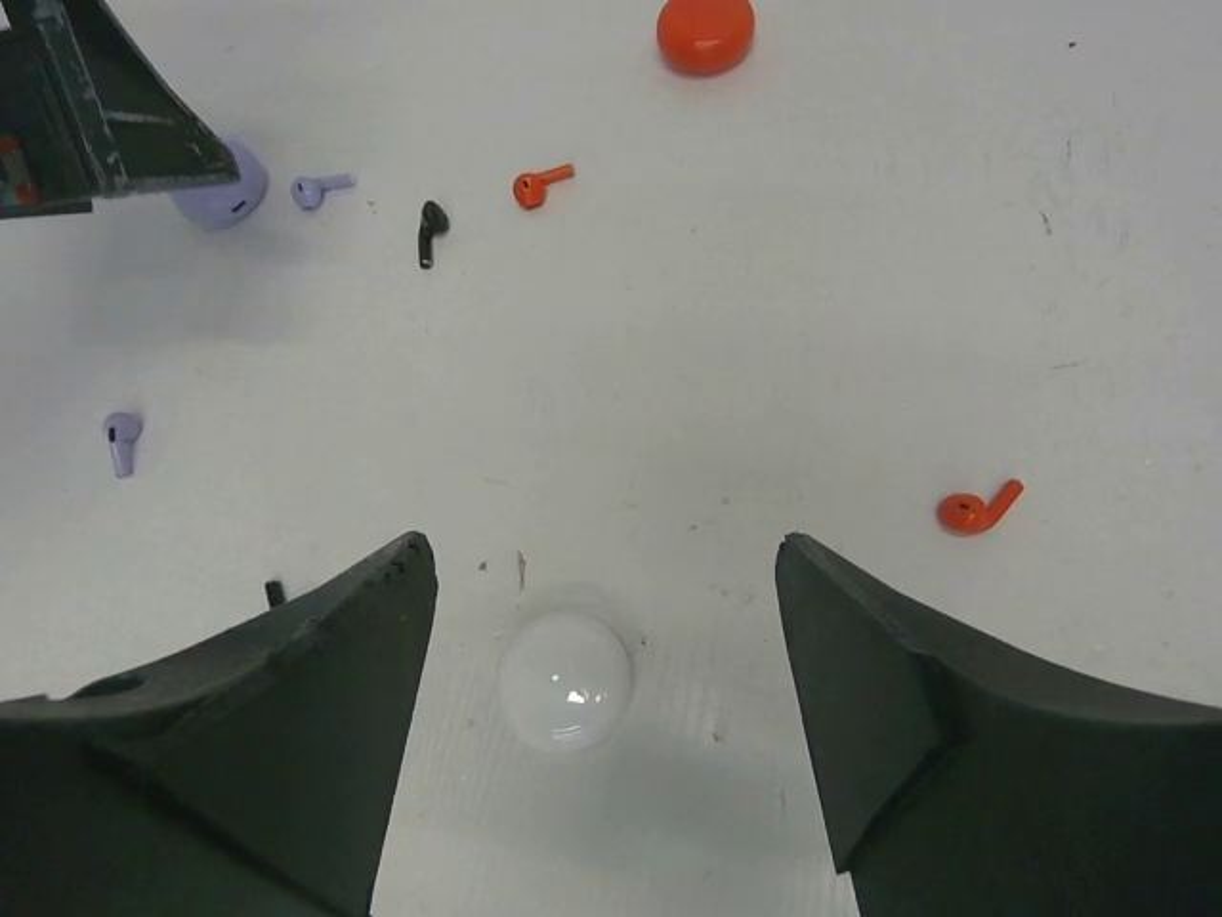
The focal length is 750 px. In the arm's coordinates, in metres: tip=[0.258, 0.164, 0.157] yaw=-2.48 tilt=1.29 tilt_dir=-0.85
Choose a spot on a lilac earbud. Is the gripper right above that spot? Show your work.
Lilac earbud: pixel (121, 428)
Going straight down, the gripper lands at: (680, 655)
Error right in the image: about -0.258 m
Error up in the image: about 0.107 m
Image right, in the arm's axes = (cos(yaw), sin(yaw)) = (cos(-2.48), sin(-2.48)) = (-0.789, -0.614)
Image up, in the arm's axes = (-sin(yaw), cos(yaw)) = (0.614, -0.789)
Move = error right * image right + error up * image up = -0.258 * (-0.789, -0.614) + 0.107 * (0.614, -0.789) = (0.269, 0.074) m
Target = tip + move = (0.258, 0.164) + (0.269, 0.074) = (0.527, 0.238) m
Distance to move = sqrt(0.269^2 + 0.074^2) = 0.279 m
Lined up (within 0.02 m)? 0.279 >= 0.02, so no
